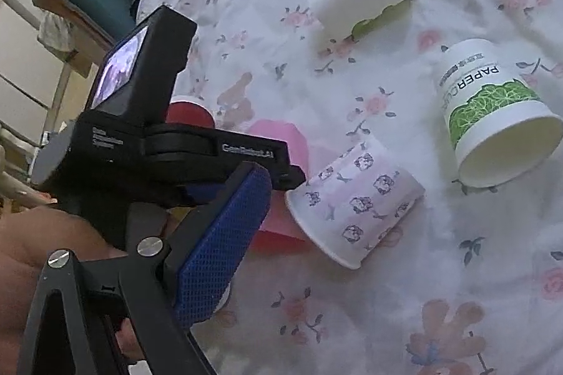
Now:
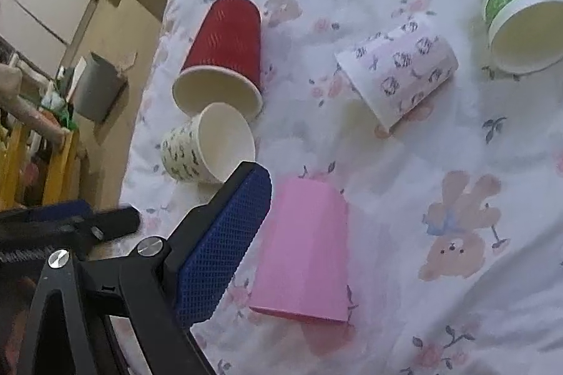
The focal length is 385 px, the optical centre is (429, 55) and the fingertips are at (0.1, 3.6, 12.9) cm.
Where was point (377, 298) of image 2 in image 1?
out of view
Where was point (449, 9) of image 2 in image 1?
[410, 107]
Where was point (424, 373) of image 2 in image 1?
out of view
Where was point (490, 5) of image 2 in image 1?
[453, 121]
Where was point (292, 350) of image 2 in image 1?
out of view
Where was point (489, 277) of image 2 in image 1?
out of view
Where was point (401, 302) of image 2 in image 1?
out of view
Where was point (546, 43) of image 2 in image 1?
[522, 151]
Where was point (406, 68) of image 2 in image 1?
[367, 212]
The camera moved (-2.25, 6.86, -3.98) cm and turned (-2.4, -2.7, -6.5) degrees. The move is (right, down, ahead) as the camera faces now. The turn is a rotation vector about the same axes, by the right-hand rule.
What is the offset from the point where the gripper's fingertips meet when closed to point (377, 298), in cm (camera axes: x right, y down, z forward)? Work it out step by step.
In image 1: out of view, so can't triangulate
Estimated depth ≈ 21.6 cm
Right of the camera ≈ -3.4 cm
Down from the camera ≈ 16.1 cm
From the fingertips = (right, down, depth) − fingertips = (-3.4, 16.1, 21.6) − (0.1, 3.6, 12.9) = (-3.5, 12.5, 8.7) cm
Between the fingers? no
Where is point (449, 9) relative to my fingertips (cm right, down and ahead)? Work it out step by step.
In image 1: (410, 107)
Lens distortion: small
Without the rotation = (410, 107) rotated by (2.4, 2.7, 6.5) degrees = (423, 89)
Parallax in y = 89 − 9 = 80 px
Pixels from centre = 89 − 55 = 34 px
Depth = (focal length × move down − pixels from centre × move ahead) ÷ parallax = (385 × 6.86 − 34 × (-3.98)) ÷ 80 = (2641.1 − (-135.32)) ÷ 80 = 2776.42 ÷ 80 = 34.7 cm
Right of the camera = (x − centre x) × depth ÷ focal length = (449 − 429) × 34.7 ÷ 385 = 1.8 cm
Down from the camera = (y − centre y) × depth ÷ focal length = (9 − 55) × 34.7 ÷ 385 = -4.1 cm
From the fingertips = (right, down, depth) − fingertips = (1.8, -4.1, 34.7) − (0.1, 3.6, 12.9) = (1.7, -7.7, 21.8) cm
Between the fingers? no
